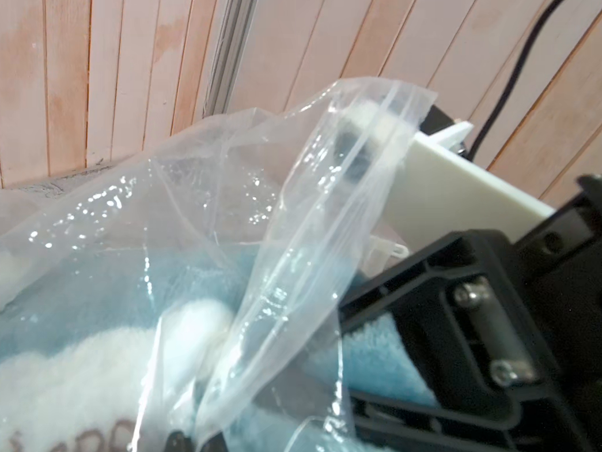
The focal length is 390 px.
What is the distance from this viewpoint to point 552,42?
1.657 ft

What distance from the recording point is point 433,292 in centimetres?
13.1

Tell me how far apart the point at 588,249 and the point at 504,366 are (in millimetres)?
34

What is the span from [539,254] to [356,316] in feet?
0.181

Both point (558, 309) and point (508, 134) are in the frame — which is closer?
point (558, 309)

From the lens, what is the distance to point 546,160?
1.762 ft

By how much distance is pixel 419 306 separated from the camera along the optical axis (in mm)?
134

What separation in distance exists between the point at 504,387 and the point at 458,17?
0.518 metres

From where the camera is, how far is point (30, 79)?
0.414 metres

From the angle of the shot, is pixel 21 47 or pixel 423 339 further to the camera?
pixel 21 47

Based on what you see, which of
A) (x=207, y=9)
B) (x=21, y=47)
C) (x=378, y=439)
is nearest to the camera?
(x=378, y=439)

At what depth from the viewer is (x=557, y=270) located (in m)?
0.126

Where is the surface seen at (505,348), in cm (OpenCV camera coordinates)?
(5.1, 3.0, 12.1)

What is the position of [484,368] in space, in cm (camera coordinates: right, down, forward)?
(4.7, 3.6, 12.3)

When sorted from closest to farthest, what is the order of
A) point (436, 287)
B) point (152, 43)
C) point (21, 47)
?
point (436, 287) < point (21, 47) < point (152, 43)

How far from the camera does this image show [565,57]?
50.4 centimetres

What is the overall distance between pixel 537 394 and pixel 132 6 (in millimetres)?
574

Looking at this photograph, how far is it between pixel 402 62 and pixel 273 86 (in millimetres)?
201

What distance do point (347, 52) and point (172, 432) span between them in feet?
1.961

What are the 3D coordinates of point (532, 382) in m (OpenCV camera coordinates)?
(0.055, 0.037, 0.117)

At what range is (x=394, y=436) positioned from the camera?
0.344ft

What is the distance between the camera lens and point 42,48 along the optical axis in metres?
0.410

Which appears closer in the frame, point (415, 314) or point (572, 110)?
point (415, 314)
